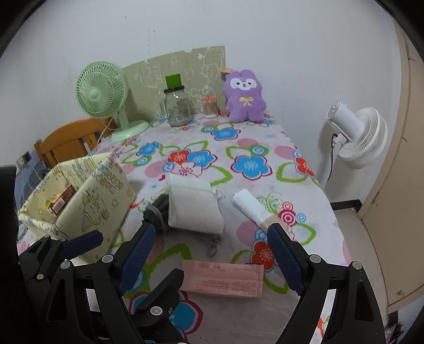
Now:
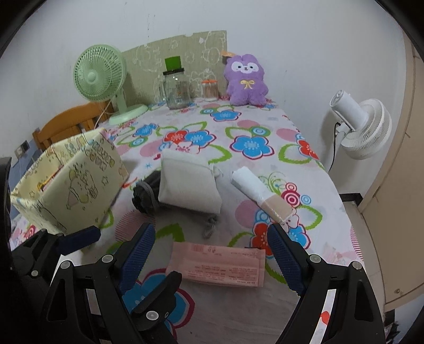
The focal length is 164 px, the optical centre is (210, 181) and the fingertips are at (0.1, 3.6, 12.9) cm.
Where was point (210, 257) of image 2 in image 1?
[215, 273]
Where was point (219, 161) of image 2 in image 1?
[221, 183]
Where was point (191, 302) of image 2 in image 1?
[200, 311]
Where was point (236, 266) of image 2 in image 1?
[238, 279]
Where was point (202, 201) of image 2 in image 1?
[207, 223]
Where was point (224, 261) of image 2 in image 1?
[228, 276]
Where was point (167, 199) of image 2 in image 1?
[176, 223]
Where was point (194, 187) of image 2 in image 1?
[199, 212]
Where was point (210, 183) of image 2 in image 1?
[213, 206]
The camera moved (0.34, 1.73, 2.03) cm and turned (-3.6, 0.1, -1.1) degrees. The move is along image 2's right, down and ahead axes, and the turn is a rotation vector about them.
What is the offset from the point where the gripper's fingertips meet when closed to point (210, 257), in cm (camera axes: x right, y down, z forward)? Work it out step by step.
In image 1: (215, 273)
Lens distortion: too large to triangulate
Depth ~ 14.1 cm
Right of the camera ~ 0.0 cm
Down from the camera ~ 7.1 cm
From the fingertips = (right, down, depth) - fingertips = (0.0, 7.1, 14.1) - (0.1, 3.6, 12.9) = (-0.1, 3.5, 1.2) cm
Between the fingers? no
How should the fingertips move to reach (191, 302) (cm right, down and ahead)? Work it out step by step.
In image 1: (200, 311)
Lens distortion: too large to triangulate
Depth ~ 11.7 cm
Right of the camera ~ -1.7 cm
Down from the camera ~ 10.9 cm
From the fingertips = (right, down, depth) - fingertips = (-1.7, 10.9, 11.7) - (0.1, 3.6, 12.9) = (-1.8, 7.3, -1.2) cm
Between the fingers? no
